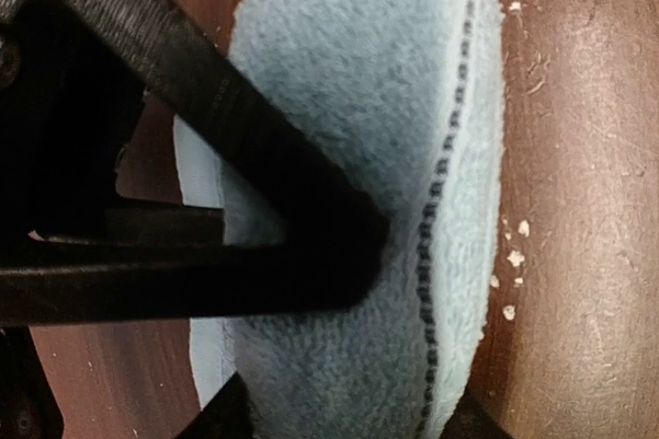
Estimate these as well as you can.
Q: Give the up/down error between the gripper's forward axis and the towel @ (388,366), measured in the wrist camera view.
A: up 31 millimetres
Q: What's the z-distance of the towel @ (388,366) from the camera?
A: 63 millimetres
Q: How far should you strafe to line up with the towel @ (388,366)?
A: right 8 millimetres
